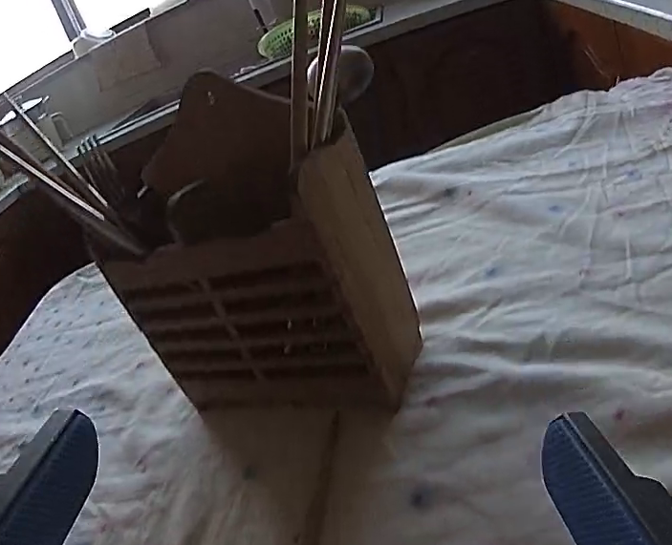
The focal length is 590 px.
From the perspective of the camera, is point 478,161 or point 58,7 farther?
point 58,7

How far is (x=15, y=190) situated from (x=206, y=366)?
1.310m

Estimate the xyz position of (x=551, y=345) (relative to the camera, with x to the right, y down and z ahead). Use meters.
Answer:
(0.106, 0.037, 0.277)

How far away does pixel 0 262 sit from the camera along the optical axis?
1.261 m

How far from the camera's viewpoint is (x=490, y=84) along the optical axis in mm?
1170

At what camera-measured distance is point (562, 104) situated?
50.8 cm

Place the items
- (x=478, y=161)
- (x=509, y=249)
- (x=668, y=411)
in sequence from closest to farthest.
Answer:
1. (x=668, y=411)
2. (x=509, y=249)
3. (x=478, y=161)

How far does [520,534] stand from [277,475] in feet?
0.408

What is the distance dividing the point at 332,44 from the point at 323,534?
0.212 m

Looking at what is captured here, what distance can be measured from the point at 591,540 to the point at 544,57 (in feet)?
3.984

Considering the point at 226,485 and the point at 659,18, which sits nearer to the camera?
the point at 226,485

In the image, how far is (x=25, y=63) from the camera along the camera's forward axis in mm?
1894

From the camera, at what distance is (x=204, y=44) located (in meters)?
1.669

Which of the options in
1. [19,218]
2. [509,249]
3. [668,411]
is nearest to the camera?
[668,411]

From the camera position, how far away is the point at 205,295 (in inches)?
11.14

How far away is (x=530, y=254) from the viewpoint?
35.0 centimetres

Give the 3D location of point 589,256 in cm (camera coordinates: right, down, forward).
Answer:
(14.8, -0.8, 32.3)

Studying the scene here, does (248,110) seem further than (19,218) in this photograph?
No

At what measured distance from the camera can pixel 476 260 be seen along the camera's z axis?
369 mm

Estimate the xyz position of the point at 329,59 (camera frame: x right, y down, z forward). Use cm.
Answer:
(-0.3, -9.4, 24.7)

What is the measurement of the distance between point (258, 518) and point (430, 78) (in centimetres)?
109.0

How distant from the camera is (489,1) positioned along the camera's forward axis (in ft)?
3.558

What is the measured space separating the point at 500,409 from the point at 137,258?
0.192 m
